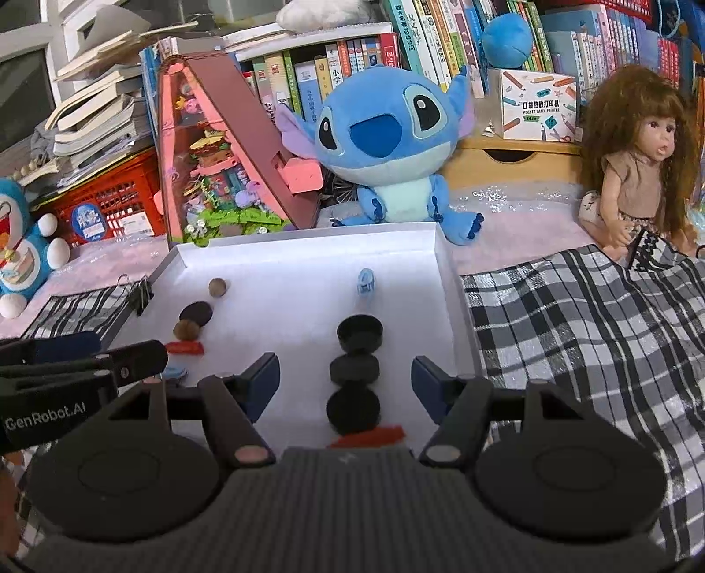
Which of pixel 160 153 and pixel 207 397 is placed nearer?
pixel 207 397

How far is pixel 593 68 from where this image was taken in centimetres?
28.2

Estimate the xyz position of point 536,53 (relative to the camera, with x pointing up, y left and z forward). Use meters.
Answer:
(0.327, -0.271, 0.330)

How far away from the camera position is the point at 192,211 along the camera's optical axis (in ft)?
1.172

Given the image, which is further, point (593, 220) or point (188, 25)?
point (188, 25)

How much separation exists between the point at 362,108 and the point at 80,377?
0.282 m

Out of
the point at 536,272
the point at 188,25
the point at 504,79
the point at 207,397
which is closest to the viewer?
the point at 207,397

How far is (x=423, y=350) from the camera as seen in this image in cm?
23.1

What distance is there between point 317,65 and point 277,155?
0.502 ft

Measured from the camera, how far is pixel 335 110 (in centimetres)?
28.0

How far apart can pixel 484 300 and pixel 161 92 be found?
36.3cm

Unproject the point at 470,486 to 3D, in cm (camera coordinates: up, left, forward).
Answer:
(-3.6, -2.1, 4.6)

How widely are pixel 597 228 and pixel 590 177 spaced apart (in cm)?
8.9

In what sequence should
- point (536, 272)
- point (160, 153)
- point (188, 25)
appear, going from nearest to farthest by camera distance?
1. point (536, 272)
2. point (160, 153)
3. point (188, 25)

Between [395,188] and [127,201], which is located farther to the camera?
[127,201]

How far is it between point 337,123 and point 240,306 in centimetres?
19.2

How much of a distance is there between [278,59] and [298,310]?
0.325m

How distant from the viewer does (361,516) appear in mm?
41

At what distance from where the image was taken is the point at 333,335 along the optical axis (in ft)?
0.830

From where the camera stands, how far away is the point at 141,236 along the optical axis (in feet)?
1.481

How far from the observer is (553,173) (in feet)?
1.215

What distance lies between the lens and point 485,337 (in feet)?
0.761

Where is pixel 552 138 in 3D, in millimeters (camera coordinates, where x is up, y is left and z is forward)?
(194, -279, 355)
